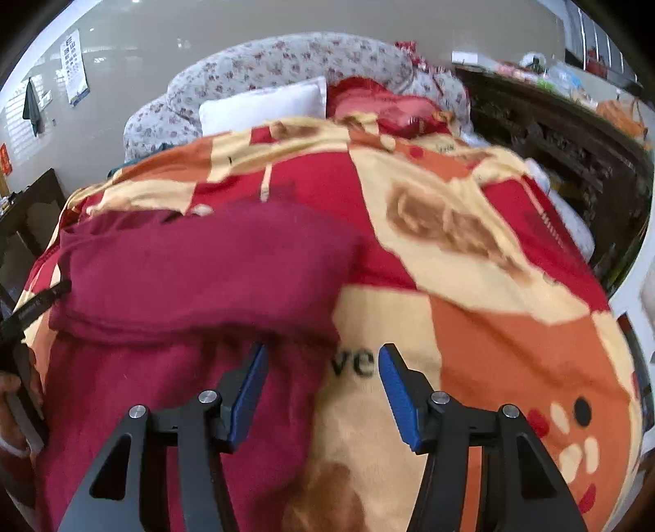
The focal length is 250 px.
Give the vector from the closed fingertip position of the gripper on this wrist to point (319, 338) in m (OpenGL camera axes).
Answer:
(-0.003, 0.004, -0.015)

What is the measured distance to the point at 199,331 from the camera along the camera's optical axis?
0.497 feet

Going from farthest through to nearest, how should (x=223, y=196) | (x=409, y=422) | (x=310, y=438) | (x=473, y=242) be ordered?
(x=223, y=196), (x=473, y=242), (x=310, y=438), (x=409, y=422)

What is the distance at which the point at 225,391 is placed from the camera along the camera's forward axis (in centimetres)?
7.6

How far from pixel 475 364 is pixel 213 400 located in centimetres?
17.5

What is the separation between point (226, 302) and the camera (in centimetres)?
15.1

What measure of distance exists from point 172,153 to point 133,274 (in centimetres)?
34.7

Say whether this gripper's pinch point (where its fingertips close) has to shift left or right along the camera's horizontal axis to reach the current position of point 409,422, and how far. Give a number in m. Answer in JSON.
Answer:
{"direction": "right", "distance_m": 0.027}

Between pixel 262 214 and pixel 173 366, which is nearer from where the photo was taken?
pixel 173 366

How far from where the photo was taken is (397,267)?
0.197 meters

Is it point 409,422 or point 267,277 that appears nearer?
point 409,422

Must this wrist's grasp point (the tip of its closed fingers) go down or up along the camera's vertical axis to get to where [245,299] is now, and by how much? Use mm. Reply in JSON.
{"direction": "up", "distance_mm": 26}

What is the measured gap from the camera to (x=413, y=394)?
0.252 ft

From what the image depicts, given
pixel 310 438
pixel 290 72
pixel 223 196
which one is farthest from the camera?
pixel 290 72

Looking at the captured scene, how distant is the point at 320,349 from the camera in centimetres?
14.4

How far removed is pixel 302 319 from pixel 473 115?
1.256 m

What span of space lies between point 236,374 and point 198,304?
0.293ft

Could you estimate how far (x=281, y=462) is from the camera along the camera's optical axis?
11.5cm

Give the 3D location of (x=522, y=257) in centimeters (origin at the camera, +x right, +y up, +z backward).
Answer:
(29.6, 3.7, -28.3)

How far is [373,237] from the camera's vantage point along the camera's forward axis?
0.259 m

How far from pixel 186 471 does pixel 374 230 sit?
26.4 centimetres

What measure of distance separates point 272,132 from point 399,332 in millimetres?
400

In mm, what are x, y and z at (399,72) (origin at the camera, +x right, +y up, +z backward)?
(263, 721, -609)

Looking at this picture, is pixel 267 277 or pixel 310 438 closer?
pixel 310 438

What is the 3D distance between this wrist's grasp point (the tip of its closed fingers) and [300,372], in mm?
22

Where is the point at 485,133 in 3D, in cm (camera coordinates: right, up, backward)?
(72.0, 66.0, -79.1)

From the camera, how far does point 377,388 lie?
0.143 m
